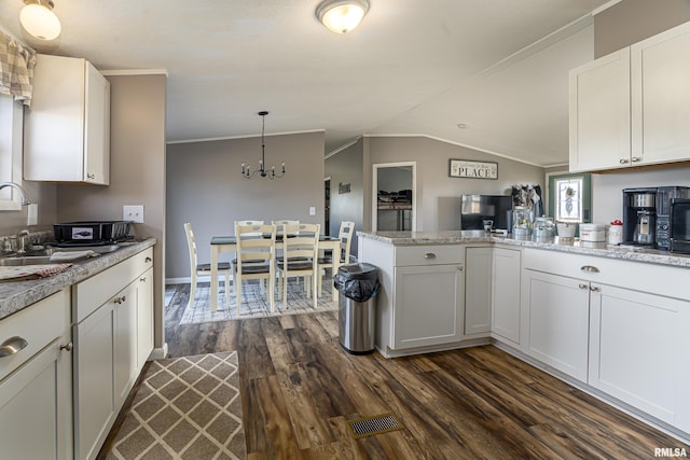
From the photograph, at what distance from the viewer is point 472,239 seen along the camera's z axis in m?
2.63

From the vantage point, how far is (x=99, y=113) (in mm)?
2297

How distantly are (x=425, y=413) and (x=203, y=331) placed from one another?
2.17 meters

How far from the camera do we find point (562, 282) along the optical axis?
2125mm

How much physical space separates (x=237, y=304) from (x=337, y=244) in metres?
1.38

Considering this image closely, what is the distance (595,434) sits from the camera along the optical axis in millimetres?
1688

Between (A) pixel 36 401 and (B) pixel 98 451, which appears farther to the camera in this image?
(B) pixel 98 451

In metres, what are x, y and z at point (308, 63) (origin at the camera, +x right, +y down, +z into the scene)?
(-0.29, -1.35, 2.79)

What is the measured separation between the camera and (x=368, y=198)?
667 centimetres

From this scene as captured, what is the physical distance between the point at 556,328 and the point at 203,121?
422 cm

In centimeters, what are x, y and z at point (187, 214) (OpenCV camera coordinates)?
(-241, -23, 526)

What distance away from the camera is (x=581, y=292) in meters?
2.01

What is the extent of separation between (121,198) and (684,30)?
141 inches

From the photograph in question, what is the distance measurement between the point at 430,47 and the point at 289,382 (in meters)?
2.67

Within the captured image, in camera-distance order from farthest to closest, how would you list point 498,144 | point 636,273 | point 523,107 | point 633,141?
point 498,144 > point 523,107 > point 633,141 > point 636,273

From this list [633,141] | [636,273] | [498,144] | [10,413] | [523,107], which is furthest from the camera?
[498,144]

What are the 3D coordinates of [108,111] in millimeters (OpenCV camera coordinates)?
(-1673, -838, 2441)

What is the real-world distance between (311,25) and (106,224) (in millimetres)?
1785

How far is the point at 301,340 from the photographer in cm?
295

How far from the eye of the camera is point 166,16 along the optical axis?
76.2 inches

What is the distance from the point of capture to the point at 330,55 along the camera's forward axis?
2.68m

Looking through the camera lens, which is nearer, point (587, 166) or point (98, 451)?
point (98, 451)

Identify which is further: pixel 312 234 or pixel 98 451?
pixel 312 234
